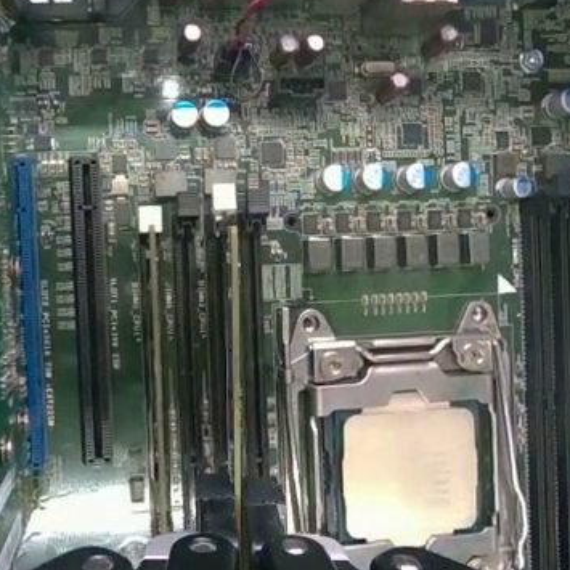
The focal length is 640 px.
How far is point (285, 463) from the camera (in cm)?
19.8
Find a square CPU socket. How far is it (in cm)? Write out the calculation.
Position in the image: (411, 468)
Edge pixels: (342, 472), (477, 472)
Span in pixels = 477 − 342 = 135 px
Physical span ≈ 4.4 cm
Distance from the camera = focal length × physical span ÷ span in pixels = 640 × 4.4 ÷ 135 = 20.9 cm
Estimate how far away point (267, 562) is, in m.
0.11
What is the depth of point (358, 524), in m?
0.20
